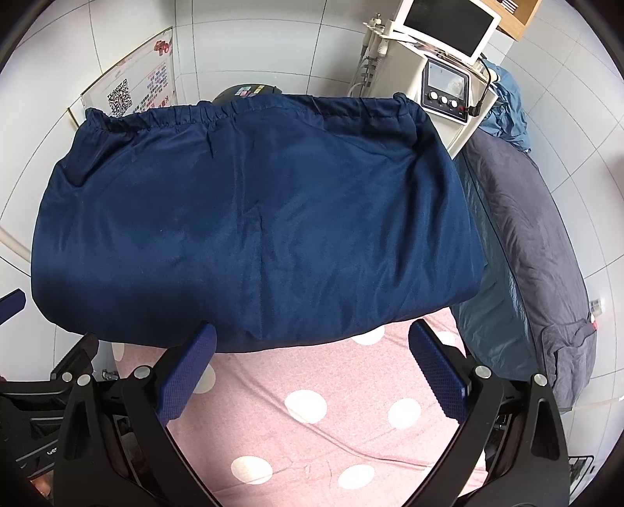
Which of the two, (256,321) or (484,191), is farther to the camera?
(484,191)

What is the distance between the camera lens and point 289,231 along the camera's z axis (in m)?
0.211

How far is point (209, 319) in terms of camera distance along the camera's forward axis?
0.193 metres

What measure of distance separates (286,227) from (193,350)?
145 millimetres

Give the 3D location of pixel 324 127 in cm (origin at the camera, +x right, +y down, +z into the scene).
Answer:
(1.6, -15.0, 25.8)

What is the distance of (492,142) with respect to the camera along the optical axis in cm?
80.6

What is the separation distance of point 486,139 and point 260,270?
1.206m

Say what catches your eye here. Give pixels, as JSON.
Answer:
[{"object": "screen", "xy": [441, 66]}]

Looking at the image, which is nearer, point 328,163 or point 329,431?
point 328,163

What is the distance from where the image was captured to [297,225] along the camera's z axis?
21.3cm

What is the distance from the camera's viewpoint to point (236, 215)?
0.209 metres

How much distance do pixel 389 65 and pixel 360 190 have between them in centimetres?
59.2

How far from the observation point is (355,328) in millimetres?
222

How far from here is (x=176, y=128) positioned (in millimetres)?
233

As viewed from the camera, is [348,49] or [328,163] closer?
[328,163]

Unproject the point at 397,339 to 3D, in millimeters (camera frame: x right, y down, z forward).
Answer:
(175, 177, 434)

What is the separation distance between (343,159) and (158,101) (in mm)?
976

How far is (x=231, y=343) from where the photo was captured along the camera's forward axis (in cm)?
20.6
